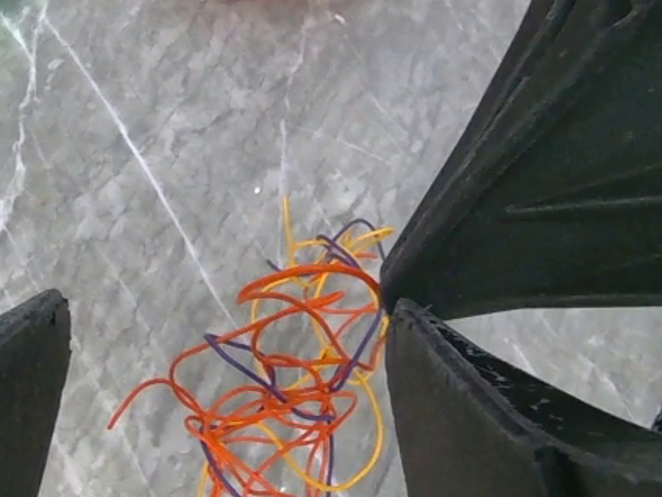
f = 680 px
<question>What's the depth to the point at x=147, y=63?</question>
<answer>38.1 cm</answer>
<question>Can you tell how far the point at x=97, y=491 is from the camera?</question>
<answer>31.0 cm</answer>
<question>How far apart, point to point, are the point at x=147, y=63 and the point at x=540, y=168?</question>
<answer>30.4 cm</answer>
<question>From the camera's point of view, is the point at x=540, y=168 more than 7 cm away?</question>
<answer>yep</answer>
